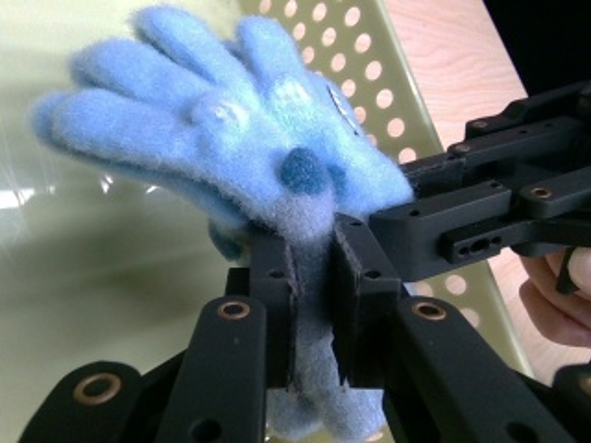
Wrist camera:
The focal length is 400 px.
closest between the spot at (x=191, y=179) and the spot at (x=318, y=100) ... The spot at (x=191, y=179)
the spot at (x=353, y=281) distance from lens ... 8 centimetres
sensor-to-spot at (x=481, y=213) distance ... 11 centimetres
the spot at (x=26, y=87) camera depth ... 15 centimetres
